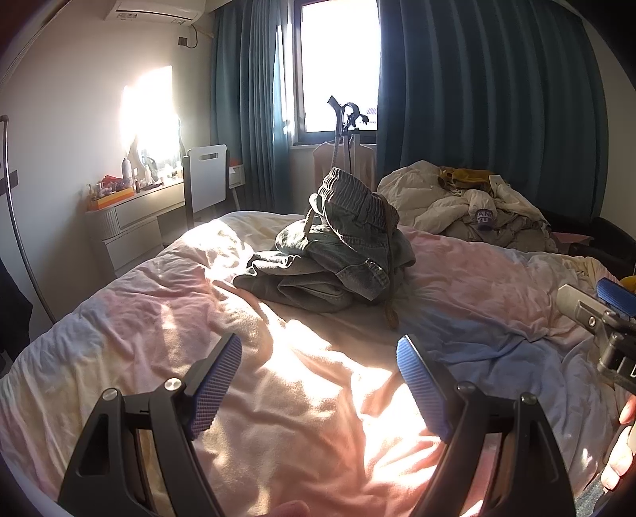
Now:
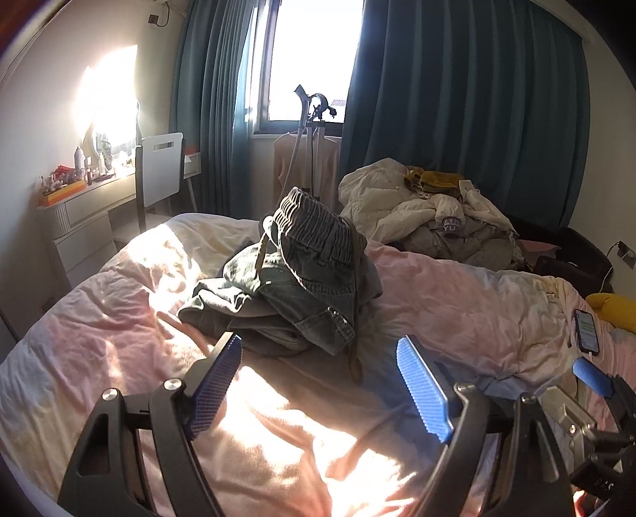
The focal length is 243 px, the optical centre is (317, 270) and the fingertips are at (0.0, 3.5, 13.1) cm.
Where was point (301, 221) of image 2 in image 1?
[340, 189]
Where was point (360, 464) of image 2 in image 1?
[395, 399]
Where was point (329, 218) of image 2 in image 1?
[363, 188]
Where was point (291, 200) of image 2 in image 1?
[331, 175]
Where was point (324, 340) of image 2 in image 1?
[363, 285]
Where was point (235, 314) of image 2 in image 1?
[286, 272]
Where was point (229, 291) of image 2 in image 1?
[281, 257]
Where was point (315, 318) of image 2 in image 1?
[355, 267]
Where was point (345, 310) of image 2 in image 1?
[380, 259]
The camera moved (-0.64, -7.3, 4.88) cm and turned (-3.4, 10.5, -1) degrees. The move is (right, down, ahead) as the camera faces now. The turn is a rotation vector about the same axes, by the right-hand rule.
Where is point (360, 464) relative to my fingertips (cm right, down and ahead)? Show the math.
Match in image 1: (395, 399)
Lens distortion: too large to triangulate
Depth by eye ≈ 17.8 cm
Right of the camera ≈ 4.2 cm
Down from the camera ≈ 19.0 cm
Offset = (right, down, depth) - fingertips = (4.2, 19.0, 17.8) - (0.0, 3.5, 13.1) = (4.2, 15.5, 4.7) cm
Between the fingers? no
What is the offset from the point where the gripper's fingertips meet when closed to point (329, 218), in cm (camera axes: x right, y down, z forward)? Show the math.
Match in image 1: (363, 188)
Lens distortion: too large to triangulate
Depth by eye ≈ 27.1 cm
Right of the camera = (x - centre x) * depth / focal length = (329 - 317) * 27.1 / 243 = 1.3 cm
Down from the camera = (y - centre y) * depth / focal length = (218 - 270) * 27.1 / 243 = -5.8 cm
Offset = (right, down, depth) - fingertips = (1.3, -5.8, 27.1) - (0.0, 3.5, 13.1) = (1.3, -9.3, 14.0) cm
Between the fingers? no
